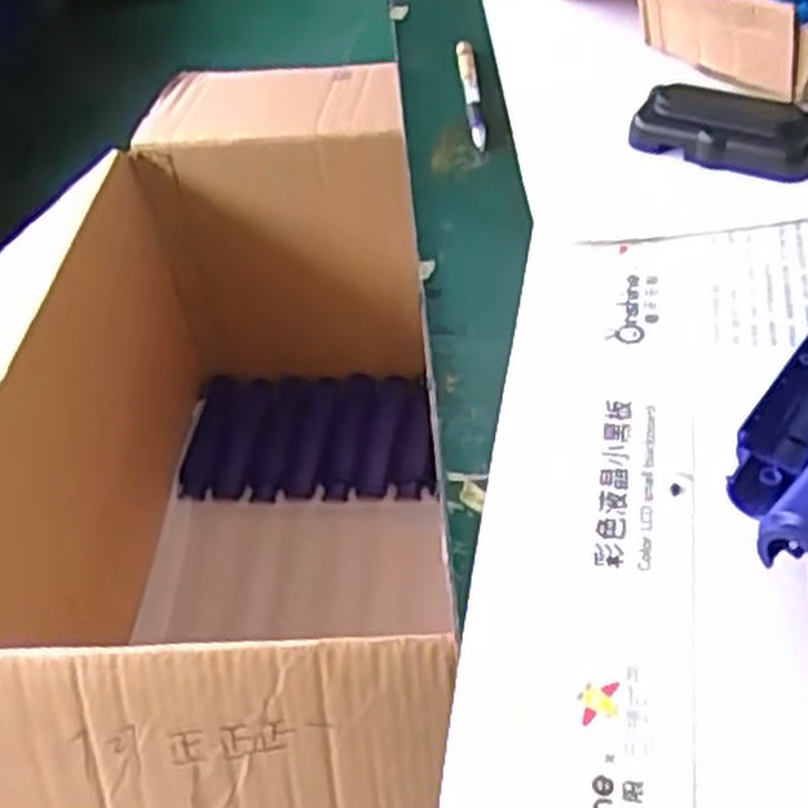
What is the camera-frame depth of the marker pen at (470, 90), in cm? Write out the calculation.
Opposite edges: (462, 40), (481, 153)
Real span parallel to the image plane ≈ 7.6 cm
Span in pixels = √((481 − 462)² + (153 − 40)²) = 115 px
Focal length ≈ 1020 px
Depth = focal length × real span ÷ span in pixels = 1020 × 7.6 ÷ 115 = 67.4 cm
